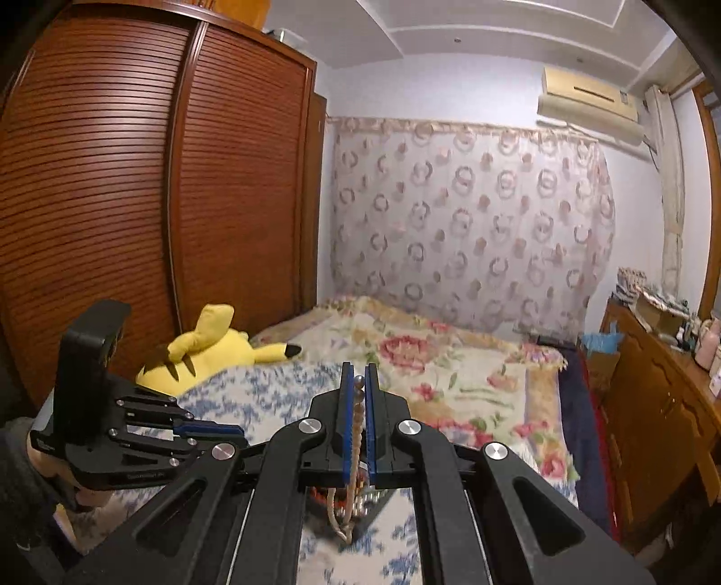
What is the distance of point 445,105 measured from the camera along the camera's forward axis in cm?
167.0

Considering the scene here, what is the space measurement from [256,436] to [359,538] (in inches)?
8.87

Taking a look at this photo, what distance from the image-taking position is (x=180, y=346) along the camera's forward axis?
0.641 metres

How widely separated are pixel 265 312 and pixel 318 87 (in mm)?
1987

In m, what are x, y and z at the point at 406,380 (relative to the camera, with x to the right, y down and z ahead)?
(0.176, 0.288, 1.003)

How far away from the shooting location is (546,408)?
806mm

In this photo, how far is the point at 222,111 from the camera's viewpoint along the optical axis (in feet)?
2.574

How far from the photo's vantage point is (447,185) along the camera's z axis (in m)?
1.864

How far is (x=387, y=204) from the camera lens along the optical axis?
6.950 feet

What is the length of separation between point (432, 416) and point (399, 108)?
7.188 ft

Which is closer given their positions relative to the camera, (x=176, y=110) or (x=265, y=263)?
(x=176, y=110)

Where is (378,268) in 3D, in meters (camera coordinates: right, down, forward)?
(0.164, -0.289, 2.311)

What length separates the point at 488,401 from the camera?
34.76 inches

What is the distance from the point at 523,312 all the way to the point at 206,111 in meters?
2.256

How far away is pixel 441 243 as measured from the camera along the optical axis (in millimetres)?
2015

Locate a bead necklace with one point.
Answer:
(356,419)

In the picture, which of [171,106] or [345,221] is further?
[345,221]
